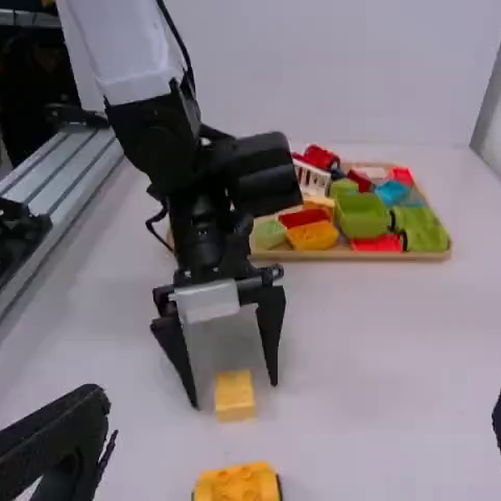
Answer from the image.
The width of the yellow block located at [233, 394] is 1.2 inches.
Checking the wooden tray against the yellow block located at [233, 394], the farther from the camera turns out to be the wooden tray.
